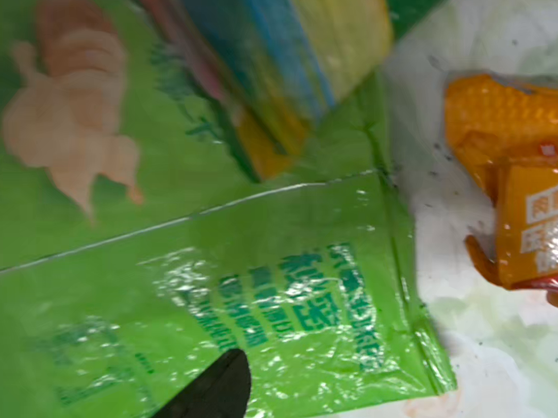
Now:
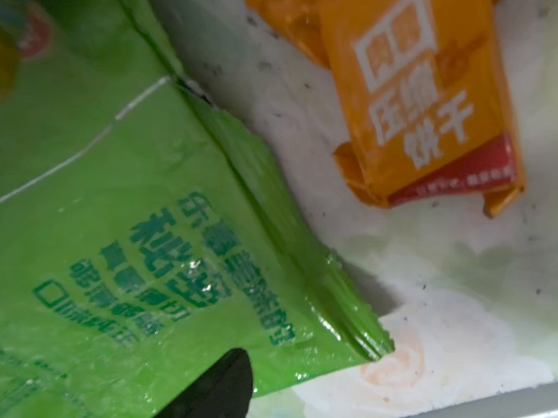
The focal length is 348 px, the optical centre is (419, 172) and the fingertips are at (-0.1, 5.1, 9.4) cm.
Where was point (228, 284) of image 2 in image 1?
[340, 316]
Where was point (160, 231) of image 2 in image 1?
[306, 265]
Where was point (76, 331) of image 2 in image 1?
[191, 333]
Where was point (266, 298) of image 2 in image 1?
[367, 332]
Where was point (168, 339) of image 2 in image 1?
[265, 352]
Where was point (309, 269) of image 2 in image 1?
[412, 316]
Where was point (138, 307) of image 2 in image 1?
[257, 321]
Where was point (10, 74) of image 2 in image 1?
[293, 149]
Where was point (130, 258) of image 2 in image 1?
[274, 281]
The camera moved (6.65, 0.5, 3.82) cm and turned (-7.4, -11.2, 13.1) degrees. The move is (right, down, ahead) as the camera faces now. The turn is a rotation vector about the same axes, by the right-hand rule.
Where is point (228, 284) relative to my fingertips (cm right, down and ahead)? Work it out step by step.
In image 1: (340, 316)
Lens distortion: small
With the camera's turn undone = (340, 316) rotated by (7.4, 11.2, -13.1) degrees = (438, 270)
Disparity in x = 438 - 228 = 210 px
Pixels from centre = 438 - 419 = 19 px
Depth = (focal length · move right - pixels from centre · move ahead) / disparity = (348 · 6.65 - 19 · 3.82) / 210 = (2314.2 - 72.58) / 210 = 2241.62 / 210 = 10.7 cm
Right of the camera ≈ -5.9 cm
Down from the camera ≈ 3.2 cm
From the fingertips = (right, down, depth) - fingertips = (-5.9, 3.2, 10.7) - (-0.1, 5.1, 9.4) = (-5.8, -1.9, 1.3) cm
Would the fingertips close on that exact spot? no
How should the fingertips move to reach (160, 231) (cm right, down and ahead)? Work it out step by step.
In image 1: (306, 265)
Lens distortion: small
With the camera's turn undone = (306, 265) rotated by (7.4, 11.2, -13.1) degrees = (396, 230)
Disparity in x = 396 - 160 = 236 px
Pixels from centre = 396 - 419 = -23 px
Depth = (focal length · move right - pixels from centre · move ahead) / disparity = (348 · 6.65 - (-23) · 3.82) / 236 = (2314.2 - (-87.86)) / 236 = 2402.06 / 236 = 10.2 cm
Right of the camera = (x - centre x) · depth / focal length = (160 - 419) · 10.2 / 348 = -7.6 cm
Down from the camera = (y - centre y) · depth / focal length = (231 - 172) · 10.2 / 348 = 1.7 cm
From the fingertips = (right, down, depth) - fingertips = (-7.6, 1.7, 10.2) - (-0.1, 5.1, 9.4) = (-7.5, -3.4, 0.8) cm
Would the fingertips close on that exact spot? no
